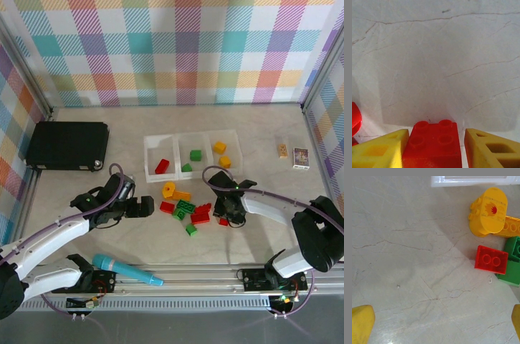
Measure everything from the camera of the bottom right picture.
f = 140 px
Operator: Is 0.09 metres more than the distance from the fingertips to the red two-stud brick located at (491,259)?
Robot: no
